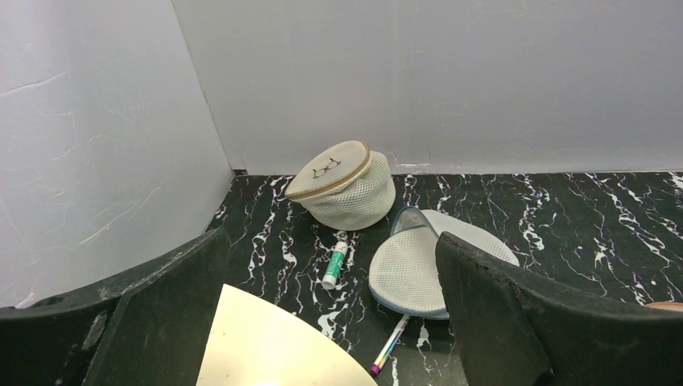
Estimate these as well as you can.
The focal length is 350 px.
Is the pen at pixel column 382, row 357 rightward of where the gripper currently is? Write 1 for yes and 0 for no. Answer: 1
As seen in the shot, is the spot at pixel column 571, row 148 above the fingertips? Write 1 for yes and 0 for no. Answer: 1.
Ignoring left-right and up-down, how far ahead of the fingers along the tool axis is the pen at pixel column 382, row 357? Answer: 3.7 centimetres.
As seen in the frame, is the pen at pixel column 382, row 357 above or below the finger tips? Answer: Below.
